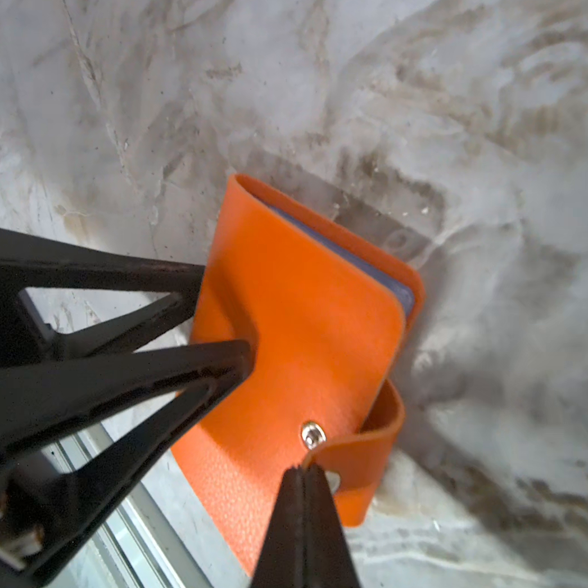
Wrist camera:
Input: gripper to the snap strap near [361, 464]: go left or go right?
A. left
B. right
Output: B
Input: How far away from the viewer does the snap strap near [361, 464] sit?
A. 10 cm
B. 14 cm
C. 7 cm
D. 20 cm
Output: A
